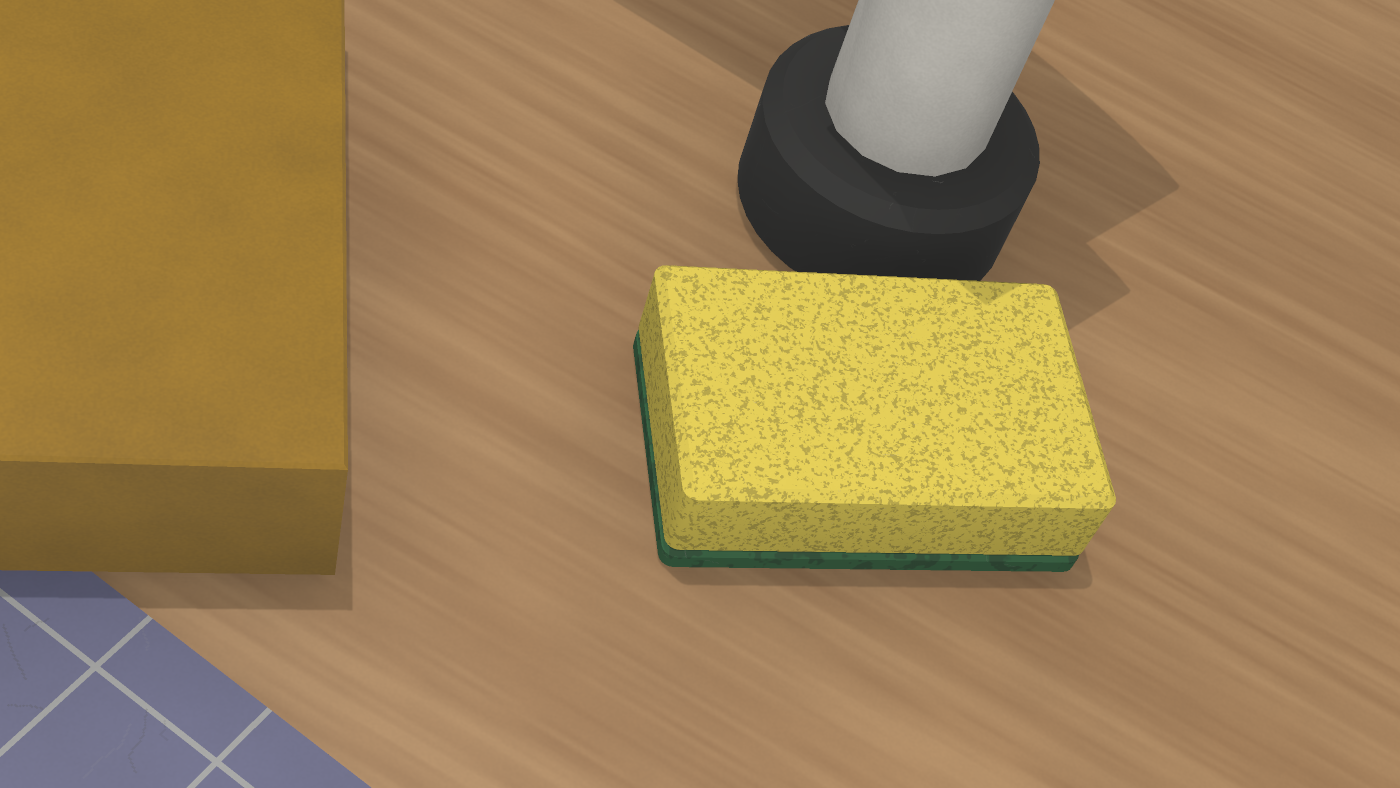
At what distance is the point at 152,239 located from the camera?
391mm

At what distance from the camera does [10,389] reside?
363 mm

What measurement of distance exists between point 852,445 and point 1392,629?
14.1 cm

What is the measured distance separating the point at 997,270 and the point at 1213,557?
92 mm

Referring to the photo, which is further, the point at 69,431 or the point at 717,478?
the point at 717,478

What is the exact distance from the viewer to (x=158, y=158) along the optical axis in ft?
1.325

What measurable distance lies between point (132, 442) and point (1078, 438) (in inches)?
7.88

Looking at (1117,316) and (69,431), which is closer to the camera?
(69,431)

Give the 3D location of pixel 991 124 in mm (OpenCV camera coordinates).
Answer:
(68, -63, 459)

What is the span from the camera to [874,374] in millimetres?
428

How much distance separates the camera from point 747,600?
42.1cm

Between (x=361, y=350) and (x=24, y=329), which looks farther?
(x=361, y=350)

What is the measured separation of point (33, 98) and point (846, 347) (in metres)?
0.180

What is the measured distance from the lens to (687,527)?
0.409m

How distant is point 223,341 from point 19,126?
68 mm

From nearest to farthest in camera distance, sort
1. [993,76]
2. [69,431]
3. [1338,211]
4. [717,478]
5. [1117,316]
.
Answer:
[69,431]
[717,478]
[993,76]
[1117,316]
[1338,211]

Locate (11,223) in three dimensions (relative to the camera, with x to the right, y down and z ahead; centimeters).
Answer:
(-13.6, -3.4, 38.6)

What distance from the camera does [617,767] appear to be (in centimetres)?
39.1

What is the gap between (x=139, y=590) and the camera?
39.2 cm

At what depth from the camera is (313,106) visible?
42.2cm

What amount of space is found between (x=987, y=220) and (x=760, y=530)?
101 millimetres

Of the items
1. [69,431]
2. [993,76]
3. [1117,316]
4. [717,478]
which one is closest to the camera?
[69,431]

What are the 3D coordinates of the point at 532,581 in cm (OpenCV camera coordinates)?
(-3.5, 4.0, 41.2)
